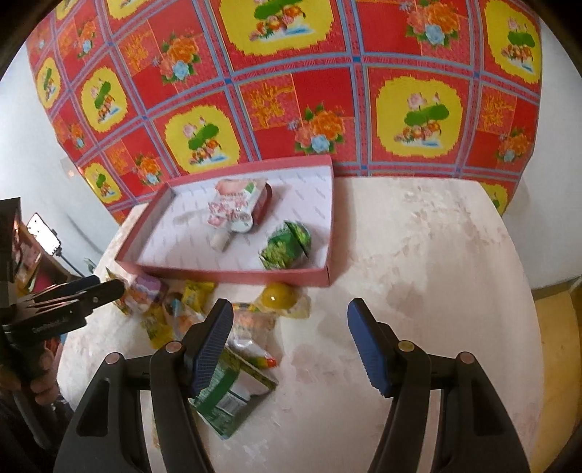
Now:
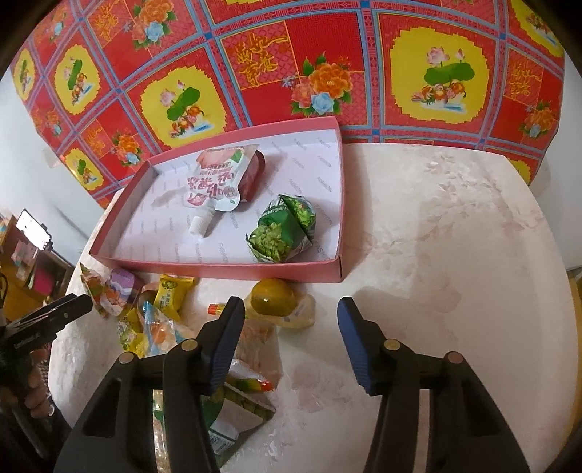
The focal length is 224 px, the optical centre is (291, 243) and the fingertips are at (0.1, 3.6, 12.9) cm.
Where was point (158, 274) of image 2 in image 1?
[181, 280]
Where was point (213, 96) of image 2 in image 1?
[229, 133]
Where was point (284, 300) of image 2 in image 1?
[286, 298]
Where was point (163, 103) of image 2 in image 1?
[185, 134]
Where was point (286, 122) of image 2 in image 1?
[289, 159]
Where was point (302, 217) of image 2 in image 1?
[302, 238]
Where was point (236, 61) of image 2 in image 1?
[250, 105]
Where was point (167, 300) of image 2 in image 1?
[193, 299]
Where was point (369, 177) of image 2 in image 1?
[355, 206]
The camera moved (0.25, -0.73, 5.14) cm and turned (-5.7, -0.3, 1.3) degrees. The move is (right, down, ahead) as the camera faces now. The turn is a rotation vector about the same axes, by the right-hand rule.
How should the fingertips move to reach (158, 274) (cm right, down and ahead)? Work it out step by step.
Same point in image 1: (181, 280)
Lens distortion: too large to triangulate
Depth by eye ≈ 17.8 cm
Right of the camera ≈ -12.3 cm
Down from the camera ≈ 2.9 cm
Offset = (right, down, depth) − fingertips = (-12.3, 2.9, 17.8) − (0.1, 3.6, 12.9) = (-12.4, -0.7, 4.9) cm
Would closing now pinch that exact spot? no
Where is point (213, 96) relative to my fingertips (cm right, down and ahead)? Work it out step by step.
Same point in image 1: (229, 133)
Lens distortion: too large to triangulate
Depth by eye ≈ 19.8 cm
Right of the camera ≈ -8.7 cm
Down from the camera ≈ -16.3 cm
Offset = (right, down, depth) − fingertips = (-8.7, -16.3, 19.8) − (0.1, 3.6, 12.9) = (-8.8, -19.9, 6.9) cm
Would closing now pinch that exact spot? no
